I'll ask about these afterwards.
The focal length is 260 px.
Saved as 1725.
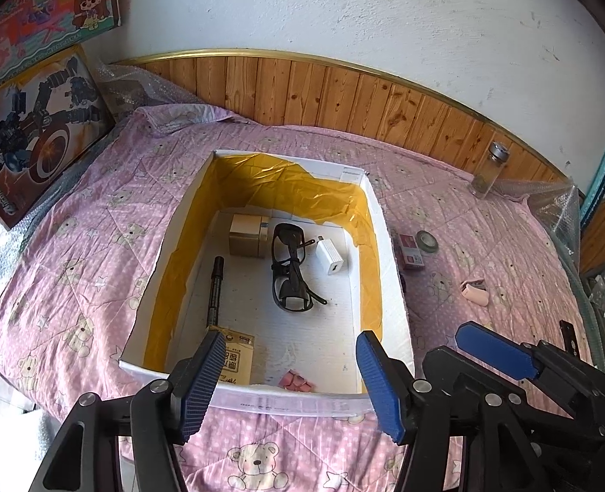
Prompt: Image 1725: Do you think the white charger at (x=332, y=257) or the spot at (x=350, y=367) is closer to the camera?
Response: the spot at (x=350, y=367)

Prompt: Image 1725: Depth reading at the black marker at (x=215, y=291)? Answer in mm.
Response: approximately 315 mm

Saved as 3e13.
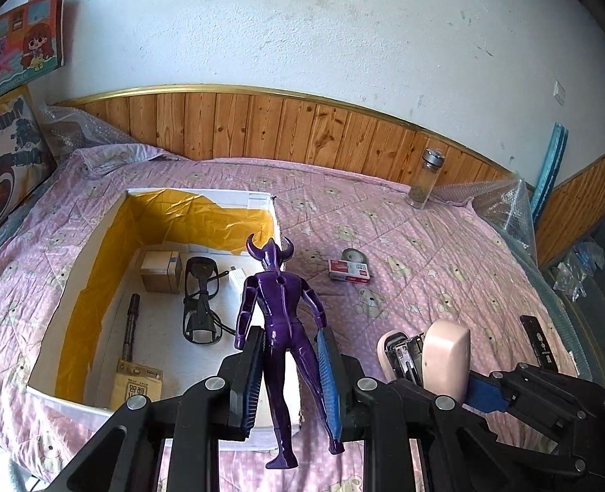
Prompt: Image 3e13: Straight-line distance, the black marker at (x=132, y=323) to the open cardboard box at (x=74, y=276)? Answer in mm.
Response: approximately 106 mm

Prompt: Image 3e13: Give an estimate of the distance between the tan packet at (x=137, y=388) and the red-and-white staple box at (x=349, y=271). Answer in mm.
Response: approximately 353 mm

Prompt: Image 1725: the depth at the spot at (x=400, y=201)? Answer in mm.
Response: approximately 545 mm

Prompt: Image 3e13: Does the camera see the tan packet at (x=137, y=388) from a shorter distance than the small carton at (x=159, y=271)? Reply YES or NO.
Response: YES

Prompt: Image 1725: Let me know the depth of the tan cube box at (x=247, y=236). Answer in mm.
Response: approximately 343 mm

